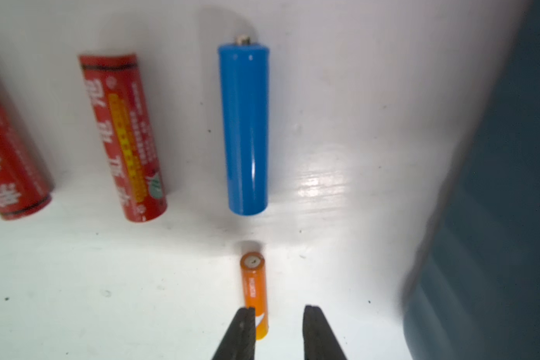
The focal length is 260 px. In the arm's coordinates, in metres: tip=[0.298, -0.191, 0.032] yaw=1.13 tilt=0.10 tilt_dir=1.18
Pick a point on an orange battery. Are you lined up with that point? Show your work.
Orange battery: pixel (255, 292)
Spot straight below the gripper: (277, 267)
Offset right in the picture ≈ -0.010 m
Offset up in the picture ≈ -0.006 m
Picture right, in the arm's axes = (cos(yaw), sin(yaw)) = (cos(1.13), sin(1.13)) = (0.427, 0.904)
Picture up, in the arm's axes = (-sin(yaw), cos(yaw)) = (-0.904, 0.427)
Move = offset right × picture right + offset up × picture up = -0.010 × (0.427, 0.904) + (-0.006) × (-0.904, 0.427) = (0.001, -0.012) m
Target = tip + move = (0.298, -0.191) + (0.001, -0.012) = (0.299, -0.203) m
Length of the move = √(0.001² + (-0.012)²) = 0.012 m
Lined up (within 0.02 m)? 0.012 < 0.02, so yes
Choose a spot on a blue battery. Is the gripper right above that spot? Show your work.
Blue battery: pixel (243, 127)
Spot straight below the gripper: (277, 267)
Offset right in the picture ≈ -0.010 m
Offset up in the picture ≈ 0.065 m
Picture right, in the arm's axes = (cos(yaw), sin(yaw)) = (cos(1.13), sin(1.13)) = (0.427, 0.904)
Picture up, in the arm's axes = (-sin(yaw), cos(yaw)) = (-0.904, 0.427)
Move = offset right × picture right + offset up × picture up = -0.010 × (0.427, 0.904) + 0.065 × (-0.904, 0.427) = (-0.063, 0.019) m
Target = tip + move = (0.298, -0.191) + (-0.063, 0.019) = (0.235, -0.172) m
Length of the move = √((-0.063)² + 0.019²) = 0.066 m
Lined up (within 0.02 m)? 0.066 ≥ 0.02, so no
